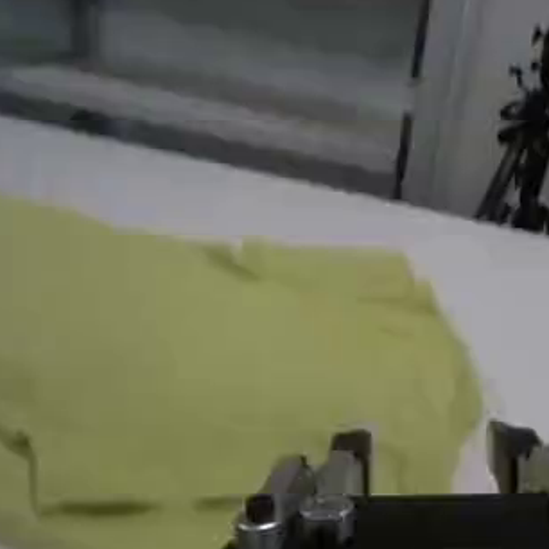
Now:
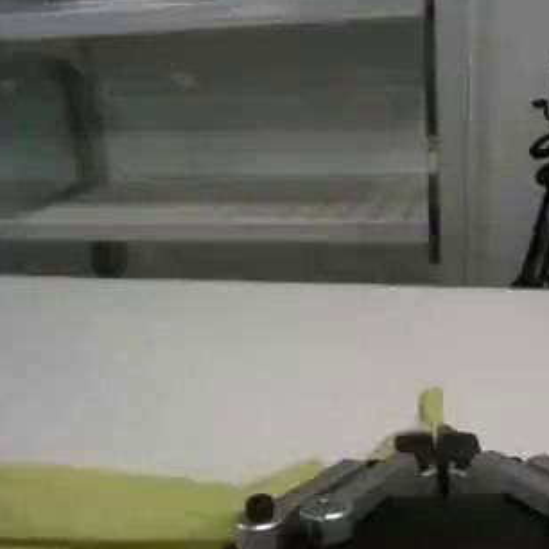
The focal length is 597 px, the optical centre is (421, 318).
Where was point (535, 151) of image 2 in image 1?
[505, 113]
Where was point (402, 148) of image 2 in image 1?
[385, 84]
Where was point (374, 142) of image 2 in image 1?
[361, 73]
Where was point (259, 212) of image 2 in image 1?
[245, 115]
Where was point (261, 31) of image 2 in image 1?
out of view
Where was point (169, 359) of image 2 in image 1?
[173, 211]
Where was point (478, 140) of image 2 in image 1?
[457, 92]
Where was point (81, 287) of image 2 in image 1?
[94, 144]
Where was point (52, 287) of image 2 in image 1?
[68, 139]
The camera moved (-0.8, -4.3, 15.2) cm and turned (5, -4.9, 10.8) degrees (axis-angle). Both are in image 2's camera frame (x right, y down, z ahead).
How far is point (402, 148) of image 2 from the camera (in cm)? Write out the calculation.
Same point in image 1: (385, 84)
Lens distortion: small
Corrected for the turn = (385, 84) rotated by (-5, 4.9, -10.8) degrees = (399, 149)
Shift in x = 399 - 402 = -3 px, too small to triangulate
Depth ≈ 134.0 cm
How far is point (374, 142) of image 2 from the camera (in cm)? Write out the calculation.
Same point in image 1: (361, 73)
Lens distortion: small
Corrected for the turn = (361, 73) rotated by (-5, 4.9, -10.8) degrees = (375, 143)
Shift in x = 375 - 374 = 1 px, too small to triangulate
Depth ≈ 134.8 cm
